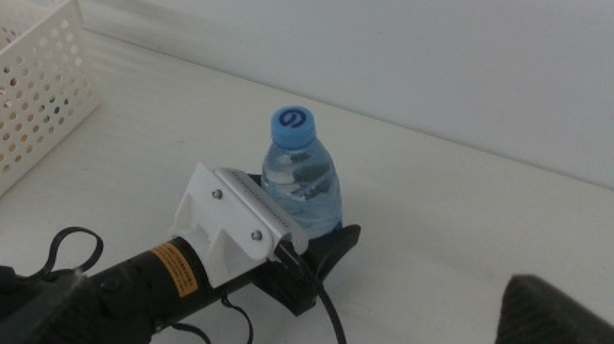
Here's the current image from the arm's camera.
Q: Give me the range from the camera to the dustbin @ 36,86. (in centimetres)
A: about 61.9cm
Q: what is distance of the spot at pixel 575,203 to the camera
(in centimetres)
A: about 62.9cm
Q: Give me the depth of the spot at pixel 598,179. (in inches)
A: about 25.1in
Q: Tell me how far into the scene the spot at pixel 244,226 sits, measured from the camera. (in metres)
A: about 0.442m
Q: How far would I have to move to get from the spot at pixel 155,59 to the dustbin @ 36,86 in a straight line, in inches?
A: about 7.4in
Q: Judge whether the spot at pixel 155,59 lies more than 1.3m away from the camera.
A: no
